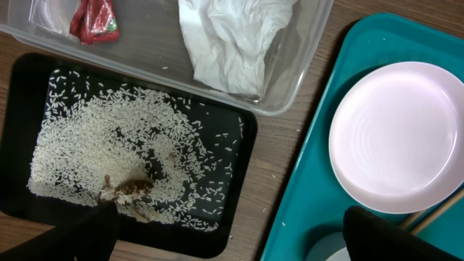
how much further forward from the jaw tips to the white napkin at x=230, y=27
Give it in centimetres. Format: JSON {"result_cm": 20.8}
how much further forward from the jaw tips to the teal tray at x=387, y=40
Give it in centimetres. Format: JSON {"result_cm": 24.1}
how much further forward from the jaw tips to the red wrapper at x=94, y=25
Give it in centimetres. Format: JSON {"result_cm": 21.5}
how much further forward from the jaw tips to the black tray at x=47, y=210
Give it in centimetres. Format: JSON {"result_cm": 15.6}
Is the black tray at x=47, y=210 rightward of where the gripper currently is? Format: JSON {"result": false}
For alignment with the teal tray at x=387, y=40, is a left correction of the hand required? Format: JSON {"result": false}
